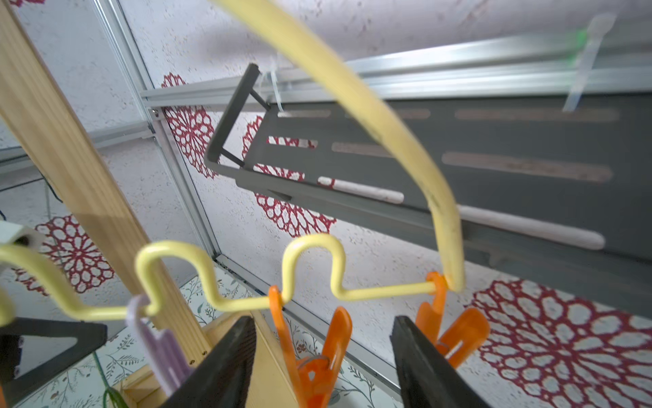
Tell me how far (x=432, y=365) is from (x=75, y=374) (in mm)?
685

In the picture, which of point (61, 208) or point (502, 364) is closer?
point (502, 364)

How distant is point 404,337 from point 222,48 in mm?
385

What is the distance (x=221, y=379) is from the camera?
6.7 centimetres

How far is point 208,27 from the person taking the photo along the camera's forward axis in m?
0.321

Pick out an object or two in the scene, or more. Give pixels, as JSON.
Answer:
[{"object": "clothes hanger", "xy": [384, 133]}, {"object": "orange clothespin", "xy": [318, 359]}]

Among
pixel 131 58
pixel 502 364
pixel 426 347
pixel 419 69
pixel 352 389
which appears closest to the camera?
pixel 426 347

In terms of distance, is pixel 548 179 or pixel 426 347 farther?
pixel 548 179

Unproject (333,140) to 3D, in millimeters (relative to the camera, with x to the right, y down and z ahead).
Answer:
(9, -50, 204)

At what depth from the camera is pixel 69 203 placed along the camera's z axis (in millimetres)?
231

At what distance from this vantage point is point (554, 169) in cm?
12.1

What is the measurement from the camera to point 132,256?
0.913 ft

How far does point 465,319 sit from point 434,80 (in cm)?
14.4

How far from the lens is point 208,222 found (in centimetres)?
66.7

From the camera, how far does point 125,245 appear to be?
27.1 cm

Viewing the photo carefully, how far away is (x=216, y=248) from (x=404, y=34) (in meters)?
0.707

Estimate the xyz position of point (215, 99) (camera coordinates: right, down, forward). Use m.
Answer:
(-0.155, -0.135, 0.329)

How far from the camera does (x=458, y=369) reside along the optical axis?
0.319 meters
